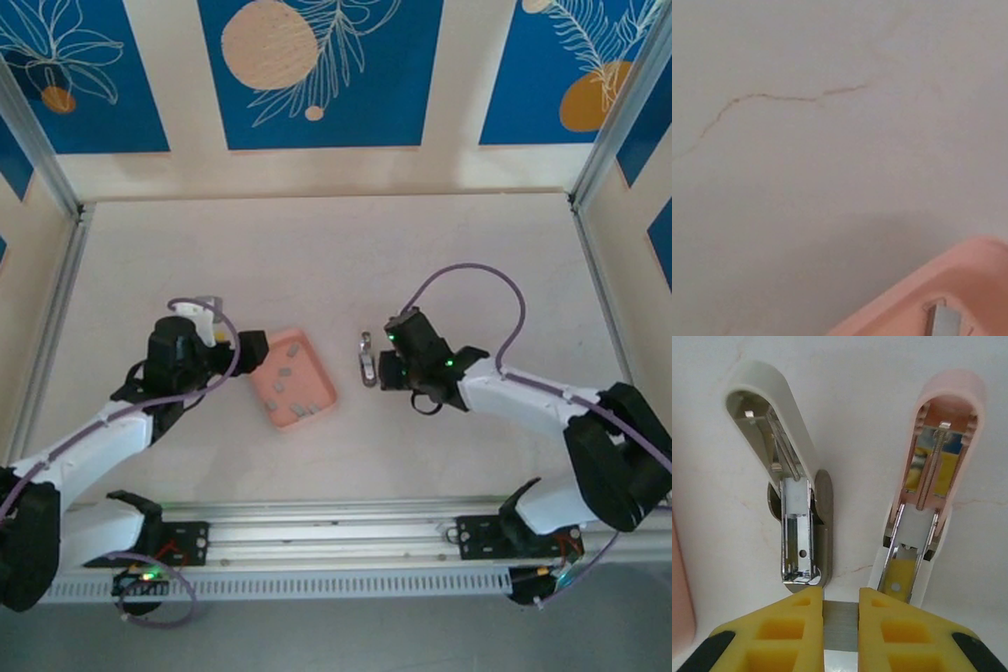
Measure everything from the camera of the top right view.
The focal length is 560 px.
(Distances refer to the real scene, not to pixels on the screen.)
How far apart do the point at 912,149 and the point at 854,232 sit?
60 millimetres

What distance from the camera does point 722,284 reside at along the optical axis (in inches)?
8.49

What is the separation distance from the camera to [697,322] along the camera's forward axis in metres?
0.206

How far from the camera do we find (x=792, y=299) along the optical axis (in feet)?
0.724

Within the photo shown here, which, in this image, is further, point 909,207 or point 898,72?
point 898,72

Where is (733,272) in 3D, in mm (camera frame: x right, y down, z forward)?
(-40, 40, 219)

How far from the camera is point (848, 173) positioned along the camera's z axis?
0.261 m

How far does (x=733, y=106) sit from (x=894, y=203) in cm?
8.4

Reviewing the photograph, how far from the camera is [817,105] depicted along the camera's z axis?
276 mm

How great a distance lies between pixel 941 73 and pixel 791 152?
0.110 m

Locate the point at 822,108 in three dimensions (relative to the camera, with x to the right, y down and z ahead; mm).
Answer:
(-8, -29, 276)

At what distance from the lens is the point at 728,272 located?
21.9 centimetres

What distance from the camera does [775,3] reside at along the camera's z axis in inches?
11.91

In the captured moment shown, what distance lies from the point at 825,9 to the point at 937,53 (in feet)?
0.223

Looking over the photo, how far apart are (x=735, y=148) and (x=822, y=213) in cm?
4.7

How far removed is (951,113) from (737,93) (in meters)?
0.114

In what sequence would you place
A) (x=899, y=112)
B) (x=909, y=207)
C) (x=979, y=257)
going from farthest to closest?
(x=899, y=112) → (x=909, y=207) → (x=979, y=257)

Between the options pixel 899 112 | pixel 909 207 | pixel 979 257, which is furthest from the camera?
pixel 899 112

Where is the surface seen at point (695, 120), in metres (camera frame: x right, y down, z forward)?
(-0.061, -0.020, 0.250)

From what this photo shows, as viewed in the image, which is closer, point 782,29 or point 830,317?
point 830,317

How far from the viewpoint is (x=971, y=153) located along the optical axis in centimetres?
29.4

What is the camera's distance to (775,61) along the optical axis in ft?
0.925
